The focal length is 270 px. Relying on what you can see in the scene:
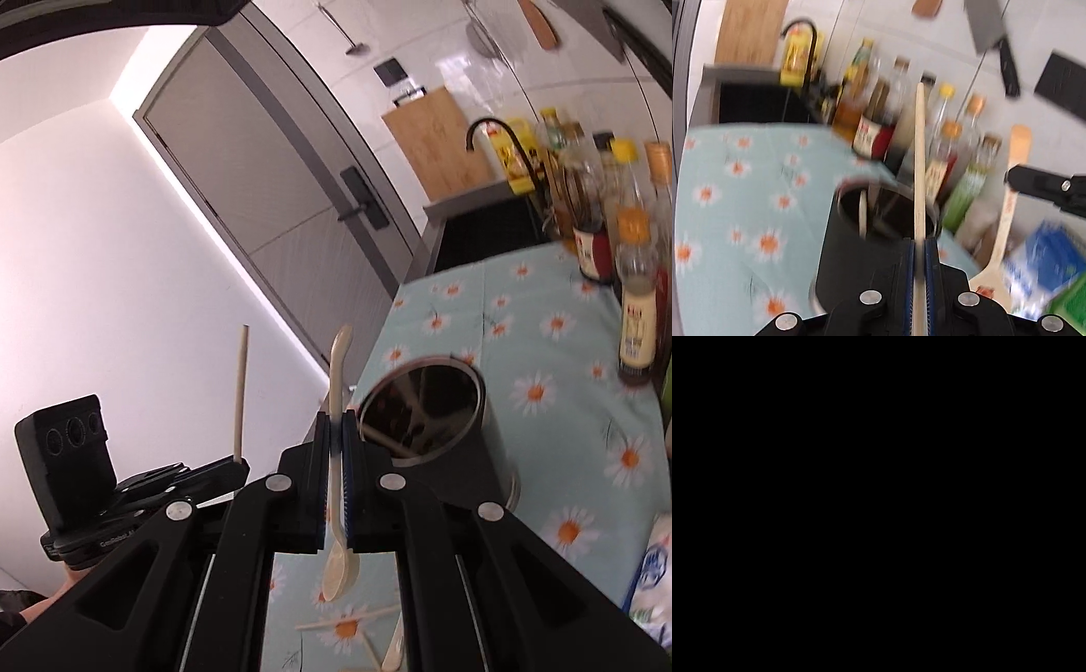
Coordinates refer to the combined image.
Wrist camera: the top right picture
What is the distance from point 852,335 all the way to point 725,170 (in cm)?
49.9

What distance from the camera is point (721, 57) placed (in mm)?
853

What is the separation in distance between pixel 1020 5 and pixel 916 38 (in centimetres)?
29.7

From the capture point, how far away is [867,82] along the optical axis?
0.67 m

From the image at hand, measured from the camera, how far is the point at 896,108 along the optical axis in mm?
604

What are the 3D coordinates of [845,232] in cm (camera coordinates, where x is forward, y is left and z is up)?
(21.5, 2.8, -5.2)

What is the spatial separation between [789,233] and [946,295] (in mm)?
353

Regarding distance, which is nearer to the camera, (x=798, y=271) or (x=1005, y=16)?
(x=798, y=271)

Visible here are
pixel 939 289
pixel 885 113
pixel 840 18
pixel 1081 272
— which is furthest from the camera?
pixel 840 18

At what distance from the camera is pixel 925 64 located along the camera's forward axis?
0.62 meters

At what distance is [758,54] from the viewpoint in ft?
3.07

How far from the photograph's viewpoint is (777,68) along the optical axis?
1020 mm

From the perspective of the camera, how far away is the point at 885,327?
70 mm

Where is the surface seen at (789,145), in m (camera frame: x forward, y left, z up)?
(0.621, 0.215, 0.056)

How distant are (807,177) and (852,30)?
0.66 meters

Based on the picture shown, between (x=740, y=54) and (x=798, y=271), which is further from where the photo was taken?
(x=740, y=54)

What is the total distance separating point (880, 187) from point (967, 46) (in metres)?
0.41

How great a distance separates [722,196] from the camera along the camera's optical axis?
0.41 meters

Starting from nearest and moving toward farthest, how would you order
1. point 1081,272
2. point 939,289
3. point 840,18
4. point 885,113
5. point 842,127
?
point 939,289 → point 1081,272 → point 885,113 → point 842,127 → point 840,18

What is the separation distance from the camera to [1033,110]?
0.41 metres

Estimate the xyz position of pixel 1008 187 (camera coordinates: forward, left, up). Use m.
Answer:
(0.169, -0.088, -0.013)

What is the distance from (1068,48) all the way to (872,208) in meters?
0.41

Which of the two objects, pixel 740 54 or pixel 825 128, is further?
pixel 740 54
